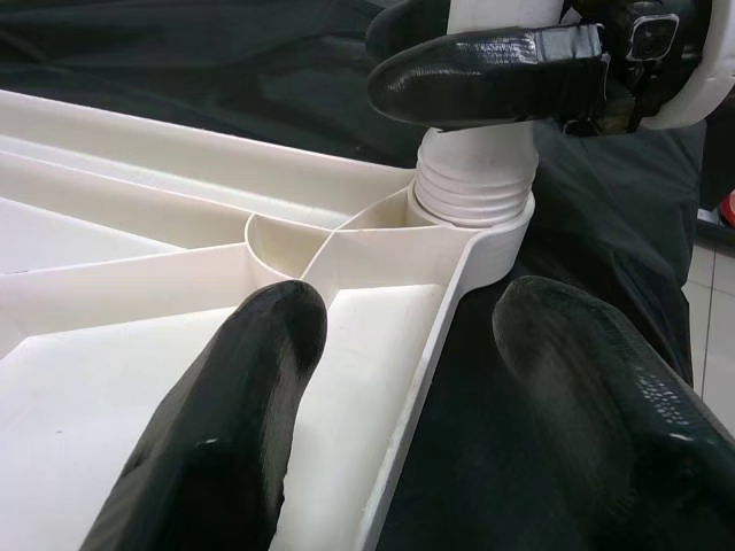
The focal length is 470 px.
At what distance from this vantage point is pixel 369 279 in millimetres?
195

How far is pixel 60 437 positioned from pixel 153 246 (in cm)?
9.3

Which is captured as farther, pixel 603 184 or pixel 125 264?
pixel 603 184

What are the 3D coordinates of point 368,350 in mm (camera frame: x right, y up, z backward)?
(-1, -29, -174)

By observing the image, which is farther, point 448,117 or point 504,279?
point 504,279

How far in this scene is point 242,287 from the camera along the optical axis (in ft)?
0.60

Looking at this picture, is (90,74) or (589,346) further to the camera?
(90,74)

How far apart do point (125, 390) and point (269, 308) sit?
0.11 m

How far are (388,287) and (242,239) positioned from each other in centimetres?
6.5

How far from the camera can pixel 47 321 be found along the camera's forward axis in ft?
0.59

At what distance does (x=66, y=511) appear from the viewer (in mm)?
131

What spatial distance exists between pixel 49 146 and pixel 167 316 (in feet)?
0.56

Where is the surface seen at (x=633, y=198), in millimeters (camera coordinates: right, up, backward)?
(148, 42, -260)

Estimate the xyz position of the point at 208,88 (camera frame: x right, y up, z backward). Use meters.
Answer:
(-0.113, 0.130, -0.326)

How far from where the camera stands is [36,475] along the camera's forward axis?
13.9 centimetres

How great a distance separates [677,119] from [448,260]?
9.0 cm

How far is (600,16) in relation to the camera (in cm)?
13.1

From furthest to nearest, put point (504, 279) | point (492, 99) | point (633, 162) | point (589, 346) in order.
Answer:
point (633, 162) → point (504, 279) → point (492, 99) → point (589, 346)

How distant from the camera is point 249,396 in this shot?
0.205 ft

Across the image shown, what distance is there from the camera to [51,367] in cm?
17.1

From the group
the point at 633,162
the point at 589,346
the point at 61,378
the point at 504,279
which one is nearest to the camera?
the point at 589,346

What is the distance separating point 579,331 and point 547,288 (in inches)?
0.63

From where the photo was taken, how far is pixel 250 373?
0.07 m
